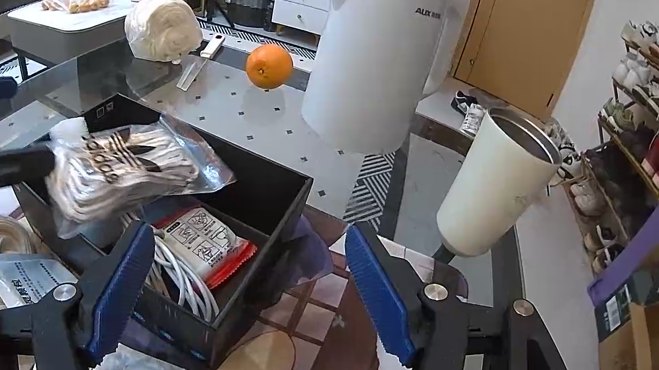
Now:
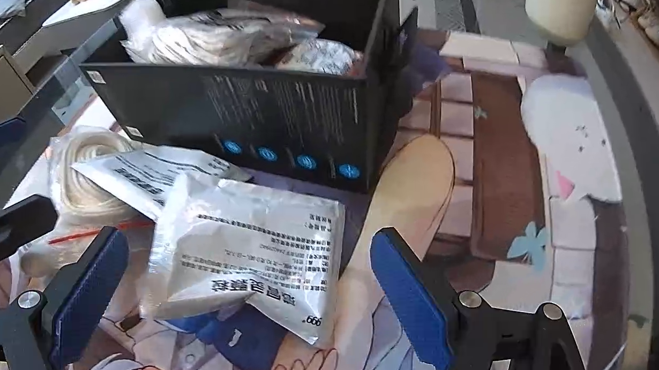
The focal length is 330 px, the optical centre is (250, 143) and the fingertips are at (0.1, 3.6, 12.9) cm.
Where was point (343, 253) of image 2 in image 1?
out of view
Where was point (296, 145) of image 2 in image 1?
[159, 325]
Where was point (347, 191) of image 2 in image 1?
[196, 361]
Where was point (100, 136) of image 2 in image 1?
[8, 226]
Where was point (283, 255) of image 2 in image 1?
out of view
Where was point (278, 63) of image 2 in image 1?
[163, 228]
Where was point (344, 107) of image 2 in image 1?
[198, 331]
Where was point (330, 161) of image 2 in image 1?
[184, 344]
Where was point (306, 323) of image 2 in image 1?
out of view
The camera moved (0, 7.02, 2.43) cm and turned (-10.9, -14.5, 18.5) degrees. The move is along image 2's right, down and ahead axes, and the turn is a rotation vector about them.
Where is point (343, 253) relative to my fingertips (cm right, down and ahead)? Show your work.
In image 1: out of view, so can't triangulate
Estimated depth ≈ 14.0 cm
Right of the camera ≈ 4.2 cm
Down from the camera ≈ 5.0 cm
Offset = (right, down, depth) - fingertips = (4.2, 5.0, 14.0) - (0.1, 3.6, 12.9) = (4.1, 1.4, 1.1) cm
Between the fingers? maybe
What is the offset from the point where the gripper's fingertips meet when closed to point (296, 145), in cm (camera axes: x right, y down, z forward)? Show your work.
In image 1: (159, 325)
Lens distortion: too large to triangulate
Estimated depth ≈ 15.0 cm
Right of the camera = (x - centre x) × depth / focal length = (296 - 250) × 15.0 / 330 = 2.1 cm
Down from the camera = (y - centre y) × depth / focal length = (145 - 143) × 15.0 / 330 = 0.1 cm
Offset = (right, down, depth) - fingertips = (2.1, 0.1, 15.0) - (0.1, 3.6, 12.9) = (2.0, -3.5, 2.1) cm
Between the fingers? no
